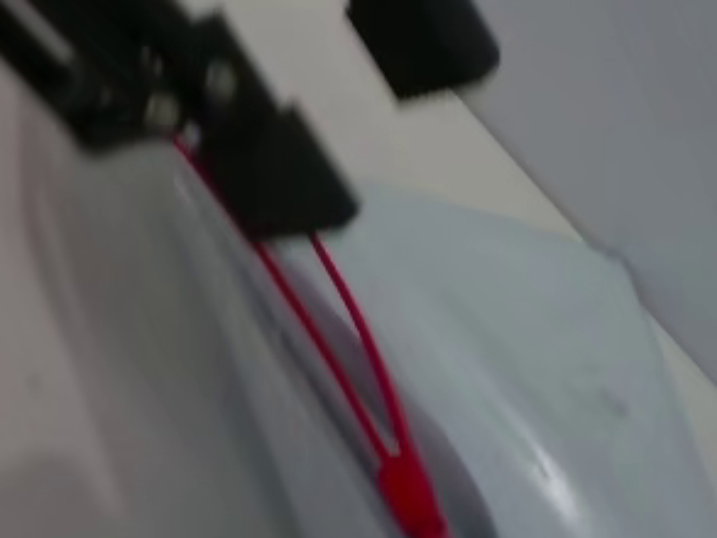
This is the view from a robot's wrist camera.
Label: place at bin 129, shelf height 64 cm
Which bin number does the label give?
129
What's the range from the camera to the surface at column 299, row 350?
Depth: 37.7 centimeters.
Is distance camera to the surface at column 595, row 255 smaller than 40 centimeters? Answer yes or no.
No.
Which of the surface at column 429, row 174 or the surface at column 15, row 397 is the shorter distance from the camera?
The surface at column 15, row 397, by the look of it.
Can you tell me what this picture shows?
A blurry close-up shows black gripper parts and a looped red cord in front of a shiny, pale, curved surface that may be plastic.
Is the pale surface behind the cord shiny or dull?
Shiny, with bright highlights
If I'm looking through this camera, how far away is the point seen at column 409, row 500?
The camera is 34.9 centimeters from the point seen at column 409, row 500.
